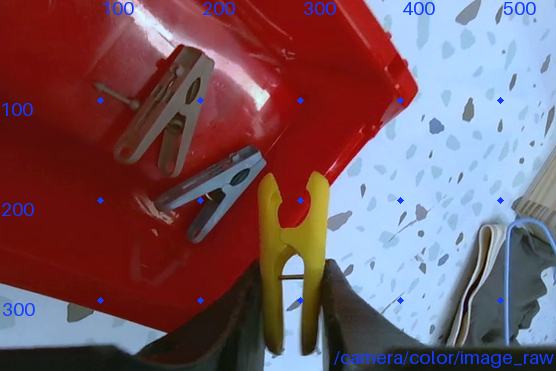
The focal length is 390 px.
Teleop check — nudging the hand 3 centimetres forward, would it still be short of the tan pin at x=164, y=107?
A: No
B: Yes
B
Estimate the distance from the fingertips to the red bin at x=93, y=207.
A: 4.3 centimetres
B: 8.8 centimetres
B
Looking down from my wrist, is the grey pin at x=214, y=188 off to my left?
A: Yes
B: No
A
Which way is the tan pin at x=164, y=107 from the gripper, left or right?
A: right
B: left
B
